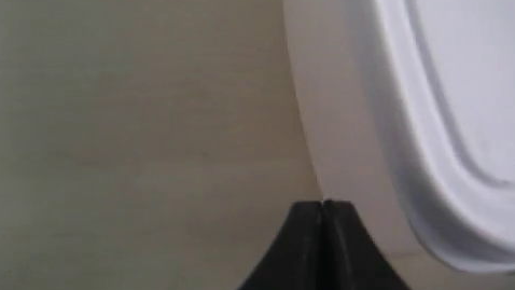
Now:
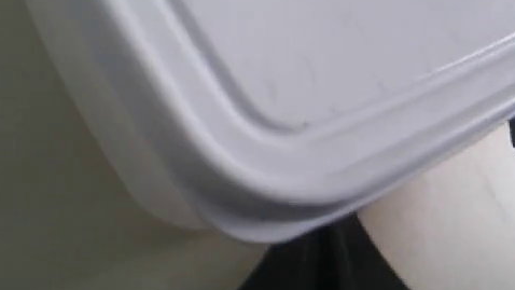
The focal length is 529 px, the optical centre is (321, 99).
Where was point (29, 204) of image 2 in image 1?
[284, 142]
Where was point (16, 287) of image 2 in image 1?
[275, 202]
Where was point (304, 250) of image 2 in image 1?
on the gripper
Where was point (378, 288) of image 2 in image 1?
on the gripper
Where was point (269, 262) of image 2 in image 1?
on the gripper
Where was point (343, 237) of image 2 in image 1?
on the gripper
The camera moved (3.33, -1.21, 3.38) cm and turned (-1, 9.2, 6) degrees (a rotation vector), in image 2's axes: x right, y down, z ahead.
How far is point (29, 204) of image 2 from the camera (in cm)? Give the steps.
Same point in image 1: (284, 142)
Lens distortion: small
With the camera's turn undone = (284, 142) rotated by (1, -9.2, -6) degrees = (202, 142)
Parallax in x = 202 - 29 = 173 px
Pixels from centre = 202 - 321 = -119 px
Depth = (focal length × move right - pixels from centre × move ahead) / parallax = (529 × 3.33 - (-119) × 3.38) / 173 = (1761.57 - (-402.22)) / 173 = 2163.79 / 173 = 12.5 cm
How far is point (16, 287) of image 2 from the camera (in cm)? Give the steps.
Same point in image 1: (275, 202)
Lens distortion: small
With the camera's turn undone = (275, 202) rotated by (1, -9.2, -6) degrees = (199, 204)
Parallax in x = 199 - 16 = 183 px
Pixels from centre = 199 - 321 = -122 px
Depth = (focal length × move right - pixels from centre × move ahead) / parallax = (529 × 3.33 - (-122) × 3.38) / 183 = (1761.57 - (-412.36)) / 183 = 2173.93 / 183 = 11.9 cm
